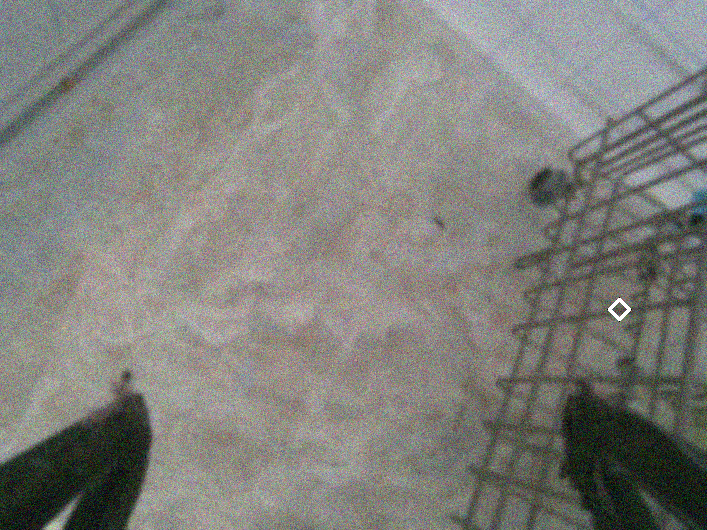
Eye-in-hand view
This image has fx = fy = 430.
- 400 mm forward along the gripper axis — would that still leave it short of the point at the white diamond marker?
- No.
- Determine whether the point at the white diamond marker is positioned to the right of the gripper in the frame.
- Yes.
